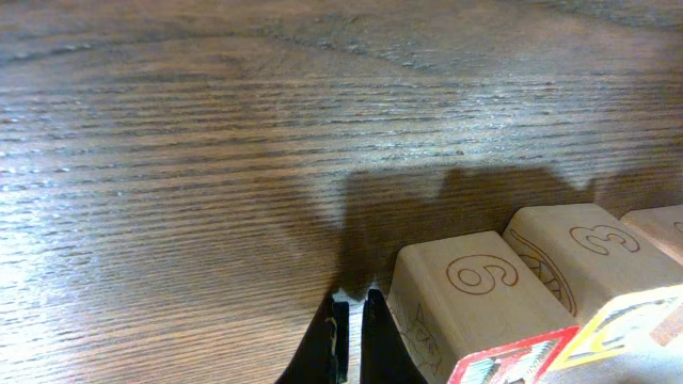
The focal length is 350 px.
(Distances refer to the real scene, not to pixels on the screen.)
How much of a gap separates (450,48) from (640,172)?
0.079 m

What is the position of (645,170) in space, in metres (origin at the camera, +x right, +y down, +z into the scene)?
(0.087, -0.006, 0.098)

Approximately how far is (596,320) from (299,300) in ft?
0.225

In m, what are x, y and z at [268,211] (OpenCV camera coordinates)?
(-0.015, 0.004, 0.071)

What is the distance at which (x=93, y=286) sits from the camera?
70 mm

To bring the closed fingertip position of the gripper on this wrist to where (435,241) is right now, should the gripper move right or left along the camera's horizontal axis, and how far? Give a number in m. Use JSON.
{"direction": "right", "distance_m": 0.025}

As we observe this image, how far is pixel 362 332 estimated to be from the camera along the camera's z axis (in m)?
0.073

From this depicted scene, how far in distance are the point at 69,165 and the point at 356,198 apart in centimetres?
5.2

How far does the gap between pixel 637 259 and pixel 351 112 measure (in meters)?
0.076

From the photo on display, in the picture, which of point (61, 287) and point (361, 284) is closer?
point (61, 287)

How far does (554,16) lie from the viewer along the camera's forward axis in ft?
0.206

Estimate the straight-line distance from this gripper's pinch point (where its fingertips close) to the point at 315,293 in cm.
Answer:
1.0

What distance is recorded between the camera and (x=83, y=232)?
0.063 metres

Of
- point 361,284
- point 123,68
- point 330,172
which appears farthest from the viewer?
point 361,284

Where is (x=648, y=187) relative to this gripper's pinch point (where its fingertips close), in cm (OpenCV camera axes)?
(9.4, -3.5, 0.9)

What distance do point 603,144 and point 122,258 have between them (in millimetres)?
114

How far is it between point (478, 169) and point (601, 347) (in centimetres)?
5.5

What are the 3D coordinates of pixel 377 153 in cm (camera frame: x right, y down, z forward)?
(0.7, -0.8, 7.0)

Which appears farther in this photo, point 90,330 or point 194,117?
point 90,330

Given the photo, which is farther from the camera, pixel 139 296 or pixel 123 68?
pixel 139 296

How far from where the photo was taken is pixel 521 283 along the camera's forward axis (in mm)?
80

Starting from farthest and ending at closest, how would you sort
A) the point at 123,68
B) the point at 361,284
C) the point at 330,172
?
the point at 361,284 → the point at 330,172 → the point at 123,68

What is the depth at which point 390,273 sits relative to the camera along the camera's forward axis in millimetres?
94

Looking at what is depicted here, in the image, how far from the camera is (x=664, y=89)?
8.1cm

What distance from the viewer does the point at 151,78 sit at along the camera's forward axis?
5.1 cm

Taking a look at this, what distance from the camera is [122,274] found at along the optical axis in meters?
0.070
